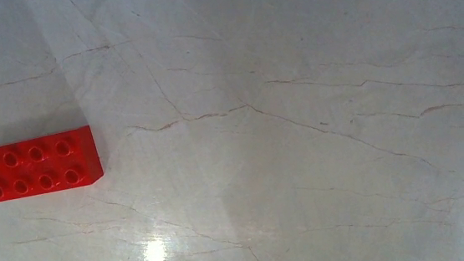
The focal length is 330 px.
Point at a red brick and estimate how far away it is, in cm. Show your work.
Location: (39, 164)
Edges: (33, 139), (46, 193)
Size in the image = √((46 - 33)² + (193 - 139)²) = 56 px
Real size ≈ 3.0 cm
Distance from the camera = focal length × real size / size in the image = 330 × 3.0 / 56 = 17.7 cm
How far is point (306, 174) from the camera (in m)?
0.187
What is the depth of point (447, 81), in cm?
16.4
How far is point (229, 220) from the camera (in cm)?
20.0
